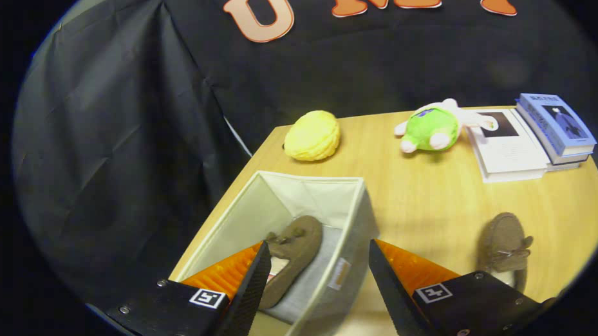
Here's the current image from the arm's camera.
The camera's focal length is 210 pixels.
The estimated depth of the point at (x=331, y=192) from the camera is 28.0 cm.
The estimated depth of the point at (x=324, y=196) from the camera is 29.5 cm.
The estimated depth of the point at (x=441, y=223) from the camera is 29.5 cm.
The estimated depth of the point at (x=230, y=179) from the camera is 105.4 cm.
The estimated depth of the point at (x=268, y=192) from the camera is 34.8 cm.
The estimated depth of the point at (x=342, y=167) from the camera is 52.9 cm.
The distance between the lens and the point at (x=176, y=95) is 78.0 cm.
